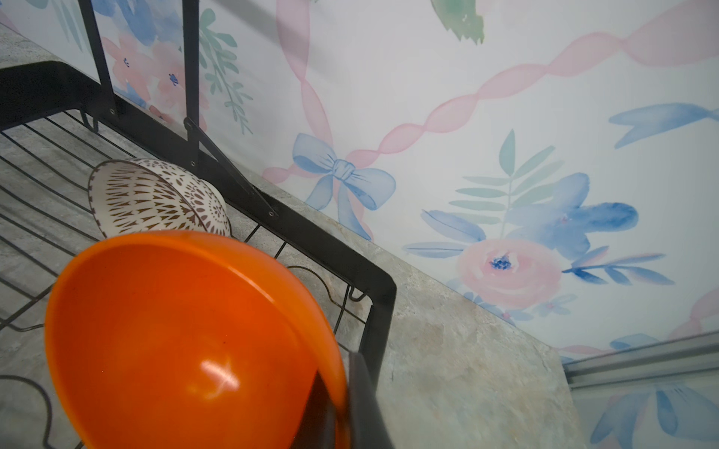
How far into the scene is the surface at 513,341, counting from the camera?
approx. 0.40 m
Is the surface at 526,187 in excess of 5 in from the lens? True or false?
true
